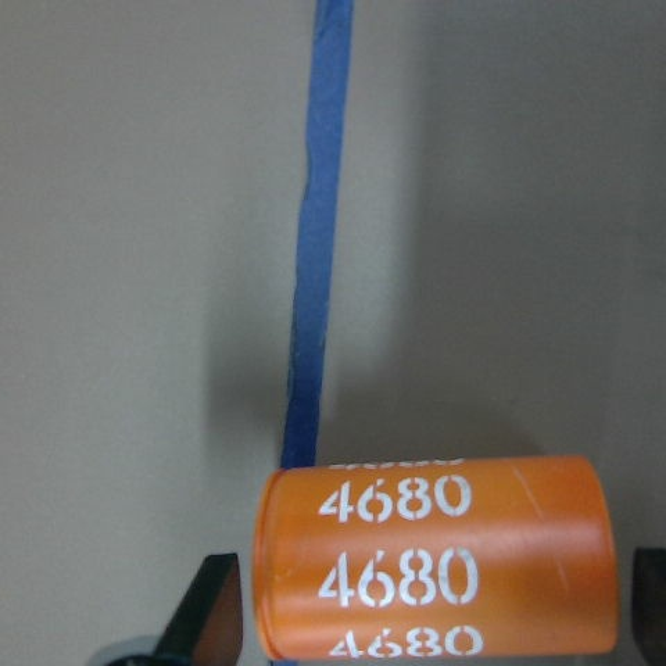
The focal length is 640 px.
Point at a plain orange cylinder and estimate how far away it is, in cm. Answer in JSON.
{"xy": [428, 558], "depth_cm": 14.0}
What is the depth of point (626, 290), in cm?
17.3
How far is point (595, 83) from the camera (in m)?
0.17
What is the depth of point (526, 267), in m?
0.17
